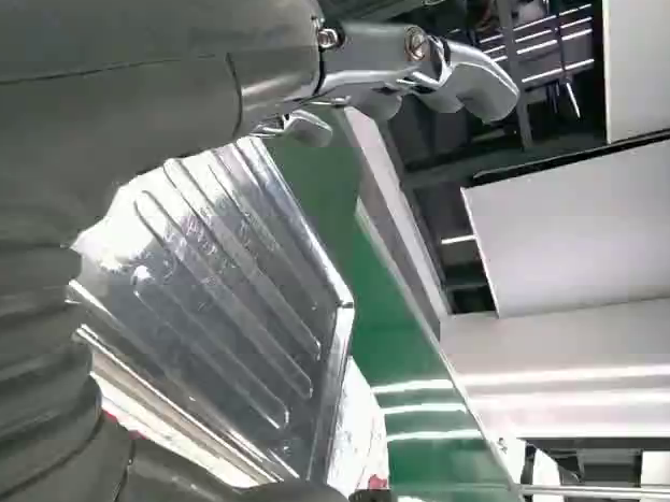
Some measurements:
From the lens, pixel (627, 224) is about 231.6 cm away.
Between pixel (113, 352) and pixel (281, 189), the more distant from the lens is pixel (281, 189).
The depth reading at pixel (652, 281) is 243.6 cm.
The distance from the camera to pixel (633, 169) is 217.9 cm.
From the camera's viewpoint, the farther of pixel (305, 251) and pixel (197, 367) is pixel (305, 251).
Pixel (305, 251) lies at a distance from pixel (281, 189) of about 6.3 cm.
